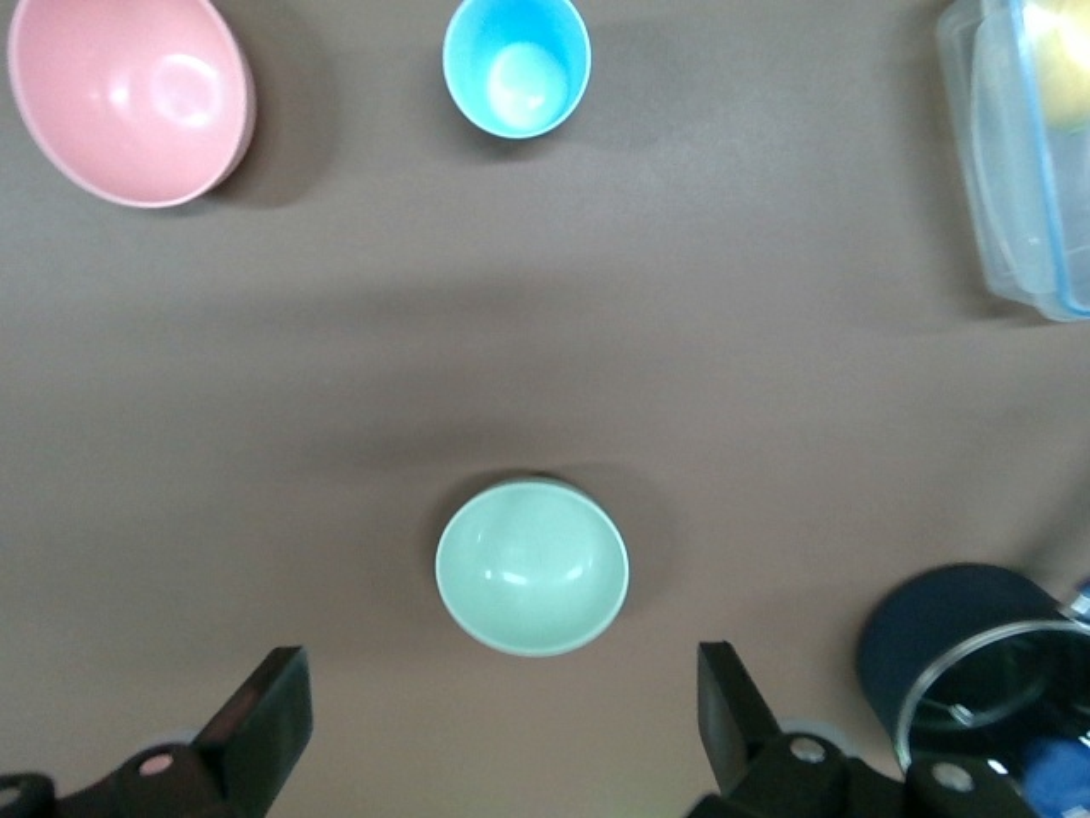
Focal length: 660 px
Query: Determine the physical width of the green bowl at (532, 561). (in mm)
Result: About 138 millimetres
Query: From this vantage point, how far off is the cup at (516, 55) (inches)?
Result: About 16 inches
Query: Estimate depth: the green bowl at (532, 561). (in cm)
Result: About 50 centimetres
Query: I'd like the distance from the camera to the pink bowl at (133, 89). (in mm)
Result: About 412 millimetres
